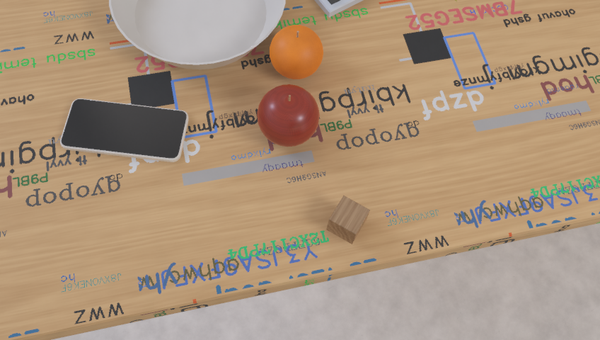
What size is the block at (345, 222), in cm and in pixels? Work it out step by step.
Physical size ≈ 4.6 cm
Endpoints: (338, 236), (357, 203)
Apparent size = √((357 - 338)² + (236 - 203)²) = 38 px
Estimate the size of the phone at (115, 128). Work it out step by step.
Physical size ≈ 15.1 cm
Endpoints: (66, 123), (184, 137)
Apparent size = √((184 - 66)² + (137 - 123)²) = 119 px
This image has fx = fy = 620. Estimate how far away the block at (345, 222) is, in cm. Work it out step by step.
Depth = focal length · physical size / apparent size = 620 · 4.6 / 38 = 75.1 cm
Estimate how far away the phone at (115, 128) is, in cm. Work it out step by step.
Depth = focal length · physical size / apparent size = 620 · 15.1 / 119 = 78.7 cm
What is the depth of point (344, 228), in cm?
71.6
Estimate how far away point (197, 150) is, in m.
0.790
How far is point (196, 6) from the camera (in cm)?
88.5
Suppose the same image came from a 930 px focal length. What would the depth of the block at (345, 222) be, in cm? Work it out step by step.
Depth = focal length · physical size / apparent size = 930 · 4.6 / 38 = 112.6 cm
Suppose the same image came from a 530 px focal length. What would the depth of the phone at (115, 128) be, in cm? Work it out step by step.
Depth = focal length · physical size / apparent size = 530 · 15.1 / 119 = 67.3 cm
